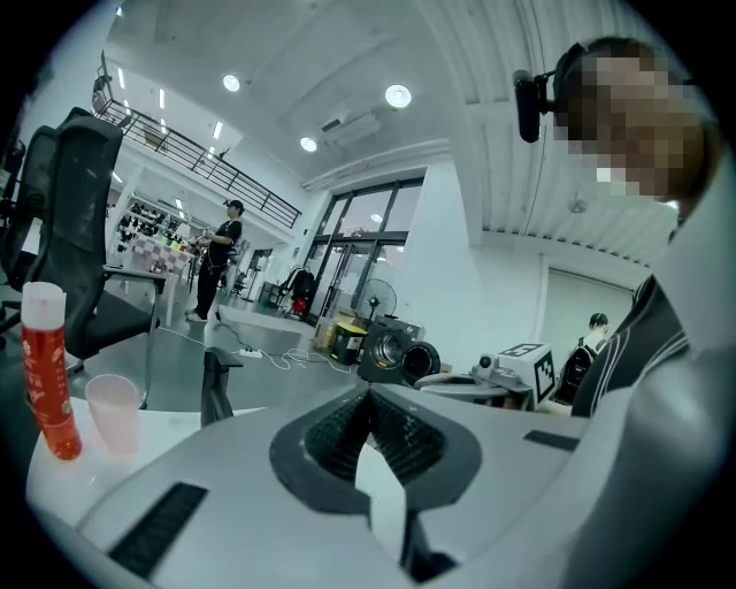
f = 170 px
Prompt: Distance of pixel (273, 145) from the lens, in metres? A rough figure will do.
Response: About 4.3 m.

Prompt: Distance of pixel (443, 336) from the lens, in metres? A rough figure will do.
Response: About 2.4 m.

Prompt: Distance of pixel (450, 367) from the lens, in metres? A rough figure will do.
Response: About 2.1 m.

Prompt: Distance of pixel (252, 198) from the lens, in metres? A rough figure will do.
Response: About 4.6 m.

